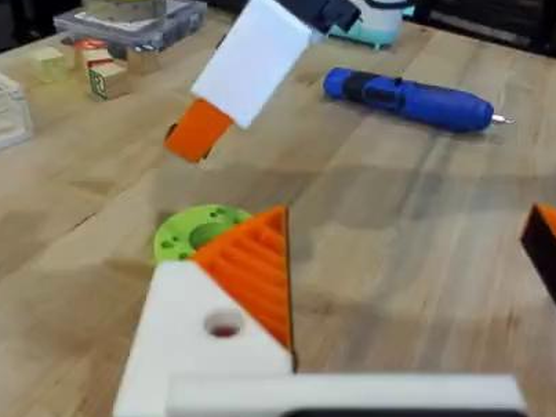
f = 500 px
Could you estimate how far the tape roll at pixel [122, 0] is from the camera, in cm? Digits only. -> 66.7
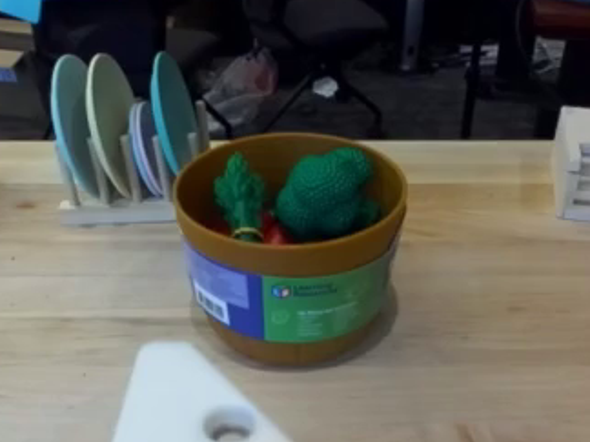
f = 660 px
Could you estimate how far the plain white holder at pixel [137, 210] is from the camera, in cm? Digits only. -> 53.9
